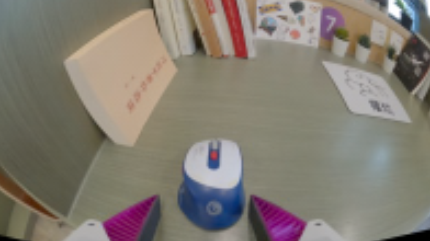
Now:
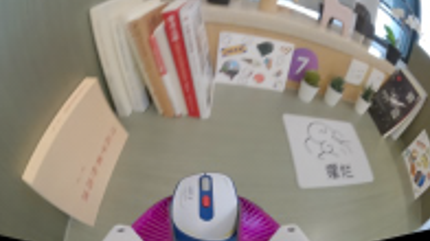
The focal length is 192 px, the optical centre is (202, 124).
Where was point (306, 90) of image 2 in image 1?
[338, 45]
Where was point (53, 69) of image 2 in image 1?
out of view
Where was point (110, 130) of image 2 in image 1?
[161, 58]
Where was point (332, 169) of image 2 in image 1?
[375, 104]
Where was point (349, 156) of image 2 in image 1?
[387, 98]
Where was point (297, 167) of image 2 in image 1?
[344, 97]
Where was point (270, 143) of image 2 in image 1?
[316, 78]
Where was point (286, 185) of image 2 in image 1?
[338, 108]
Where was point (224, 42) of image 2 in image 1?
[261, 1]
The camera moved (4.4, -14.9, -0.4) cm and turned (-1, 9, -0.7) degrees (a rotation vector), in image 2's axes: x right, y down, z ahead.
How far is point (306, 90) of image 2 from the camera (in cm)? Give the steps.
In image 1: (338, 45)
Lens distortion: too large to triangulate
Estimated depth ~ 49.0 cm
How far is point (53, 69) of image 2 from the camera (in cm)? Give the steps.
In image 1: out of view, so can't triangulate
Estimated depth ~ 20.8 cm
